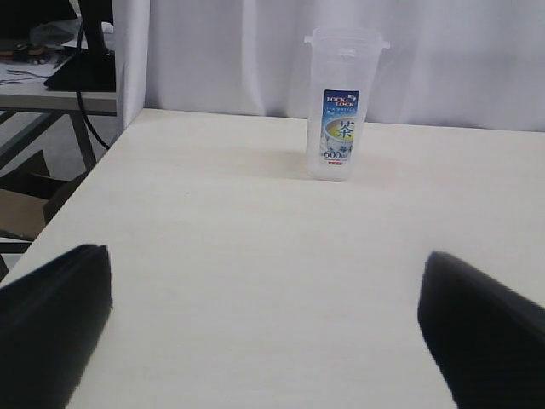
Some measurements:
Question: What distance is there between the plastic container at (345, 106) and pixel (278, 394) in cm?
Answer: 29.7 centimetres.

Question: Is the plastic container at (345, 106) set back farther from the camera than pixel (194, 262)?
Answer: Yep.

Question: Relative to pixel (484, 231), how far back does pixel (388, 61) sit in cm?
Answer: 17.7 centimetres.

Question: Tell me which of pixel (278, 394) and pixel (493, 175) sits nearer to the lens.
Answer: Pixel (278, 394).

Question: please estimate depth for pixel (424, 212)
Report lengths in cm.
Answer: 47.4 centimetres.

